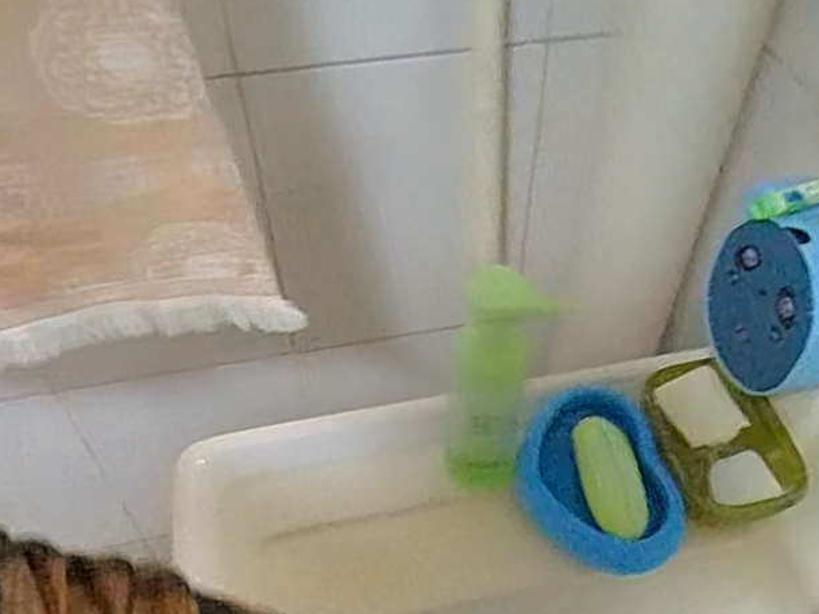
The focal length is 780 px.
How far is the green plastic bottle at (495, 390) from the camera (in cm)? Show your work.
Opposite edges: (520, 273), (461, 484)
True span ≈ 13.5 cm
Span in the image = √((520 - 461)² + (484 - 273)²) = 219 px
Depth = focal length · true span / span in the image = 780 · 13.5 / 219 = 48.1 cm
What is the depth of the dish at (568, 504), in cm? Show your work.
Opposite edges: (604, 387), (605, 572)
True span ≈ 12.5 cm
Span in the image = √((605 - 604)² + (572 - 387)²) = 185 px
Depth = focal length · true span / span in the image = 780 · 12.5 / 185 = 52.7 cm
